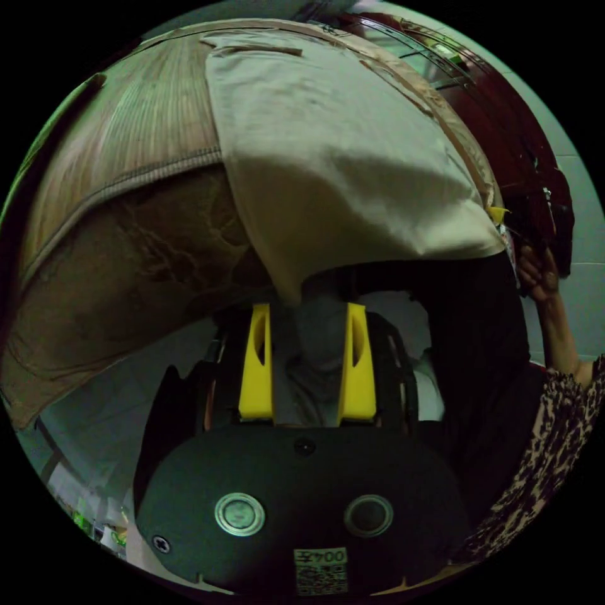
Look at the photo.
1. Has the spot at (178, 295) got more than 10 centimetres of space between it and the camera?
Yes
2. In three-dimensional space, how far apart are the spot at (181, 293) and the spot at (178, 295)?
Looks like 0.5 centimetres.
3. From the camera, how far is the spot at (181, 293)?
It's roughly 19.9 centimetres from the lens.
